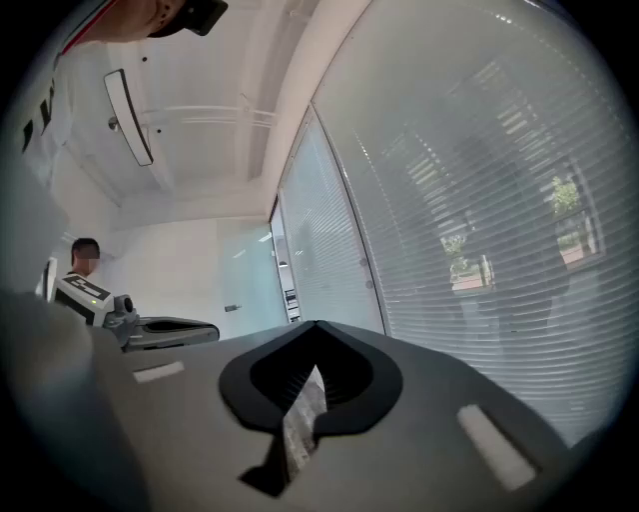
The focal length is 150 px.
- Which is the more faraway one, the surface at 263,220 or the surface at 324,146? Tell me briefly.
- Looks like the surface at 263,220.
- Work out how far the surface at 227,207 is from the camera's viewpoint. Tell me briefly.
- 189.1 cm from the camera.
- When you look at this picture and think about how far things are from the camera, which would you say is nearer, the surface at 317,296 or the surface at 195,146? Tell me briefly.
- The surface at 317,296 is nearer.
